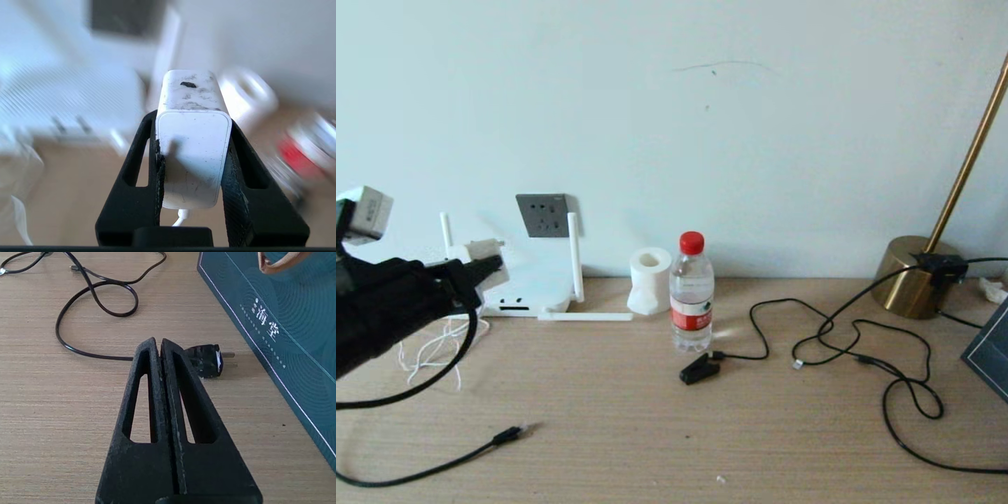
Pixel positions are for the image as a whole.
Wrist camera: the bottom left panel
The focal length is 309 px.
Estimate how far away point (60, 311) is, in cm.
36.2
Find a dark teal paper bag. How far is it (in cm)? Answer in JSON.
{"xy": [327, 330], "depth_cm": 21.3}
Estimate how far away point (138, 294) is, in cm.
38.4
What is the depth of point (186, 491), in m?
0.070
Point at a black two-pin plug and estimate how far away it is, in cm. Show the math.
Position in the image: (208, 361)
Edges: (202, 344), (209, 378)
Apparent size = sqrt((209 - 202)**2 + (378 - 344)**2) = 35 px
Actual size ~ 3.2 cm
Distance from the camera = focal length * actual size / apparent size = 309 * 3.2 / 35 = 28.3 cm
